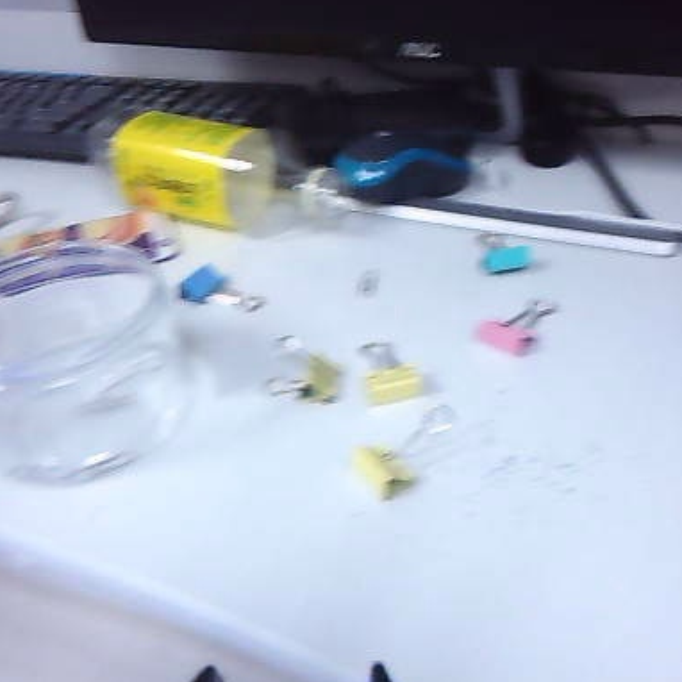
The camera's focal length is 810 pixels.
With x increasing rightward, is the step dx from the box located at (65, 363) to the image centre positive? Answer in JSON.
=> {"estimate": "yes"}
If the goal is to get the box located at (65, 363) farther from the photo's vertical midline, should I tap its right or left side? Answer in JSON.
=> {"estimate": "right"}
